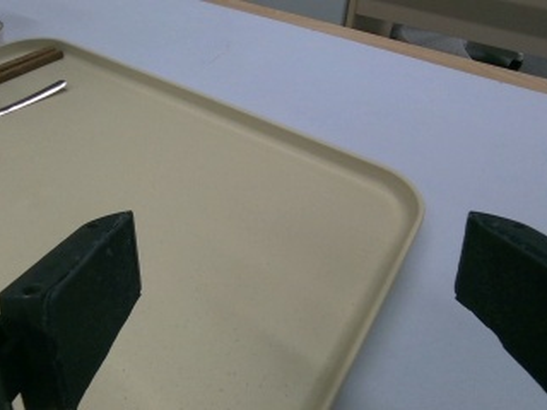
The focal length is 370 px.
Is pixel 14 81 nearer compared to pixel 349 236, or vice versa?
pixel 349 236

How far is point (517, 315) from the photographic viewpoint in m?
0.079

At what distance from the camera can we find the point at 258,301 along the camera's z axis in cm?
17.0

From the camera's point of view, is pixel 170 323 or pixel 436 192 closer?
pixel 170 323

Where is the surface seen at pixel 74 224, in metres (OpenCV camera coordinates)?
(-0.107, 0.011, 0.197)

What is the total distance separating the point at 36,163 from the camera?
230 mm

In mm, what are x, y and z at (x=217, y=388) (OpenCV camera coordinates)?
(-21, 71, 142)

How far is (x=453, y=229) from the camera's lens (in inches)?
8.33

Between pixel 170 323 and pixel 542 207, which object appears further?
pixel 542 207

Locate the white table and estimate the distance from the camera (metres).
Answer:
[501,128], 0.291 metres

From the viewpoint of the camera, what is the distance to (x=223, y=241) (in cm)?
19.4

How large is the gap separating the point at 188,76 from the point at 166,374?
0.260 metres

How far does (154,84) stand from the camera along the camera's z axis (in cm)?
29.7

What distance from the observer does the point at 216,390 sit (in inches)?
5.57

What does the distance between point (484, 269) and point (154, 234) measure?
0.155 metres

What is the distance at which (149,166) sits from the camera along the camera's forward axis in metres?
0.234

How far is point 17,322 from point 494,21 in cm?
148.2

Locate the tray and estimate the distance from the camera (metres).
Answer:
(380, 183), 0.228 metres

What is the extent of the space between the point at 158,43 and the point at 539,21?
124.5 cm
